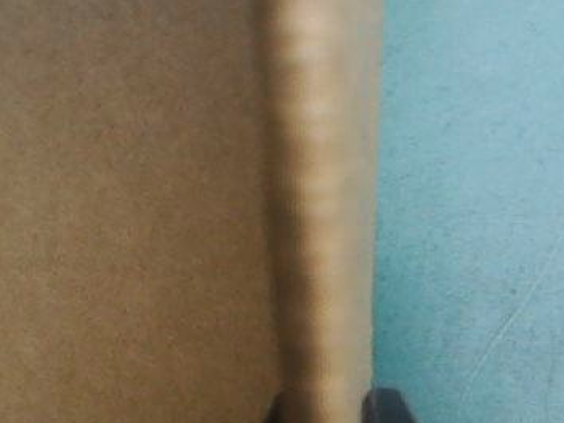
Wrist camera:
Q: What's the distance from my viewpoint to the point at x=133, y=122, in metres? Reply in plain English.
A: From the viewpoint of this photo, the point at x=133, y=122 is 0.173 m away.
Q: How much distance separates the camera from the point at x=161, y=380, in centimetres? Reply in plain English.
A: The point at x=161, y=380 has a depth from the camera of 18.0 cm.
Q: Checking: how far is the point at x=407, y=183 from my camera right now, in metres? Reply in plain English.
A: The point at x=407, y=183 is at a depth of 0.354 m.
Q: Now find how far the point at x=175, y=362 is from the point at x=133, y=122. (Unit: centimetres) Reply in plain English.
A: Taking depth into account, the point at x=133, y=122 and the point at x=175, y=362 are 5.4 cm apart.
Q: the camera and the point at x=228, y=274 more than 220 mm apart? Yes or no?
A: No
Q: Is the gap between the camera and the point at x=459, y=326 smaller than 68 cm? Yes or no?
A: Yes
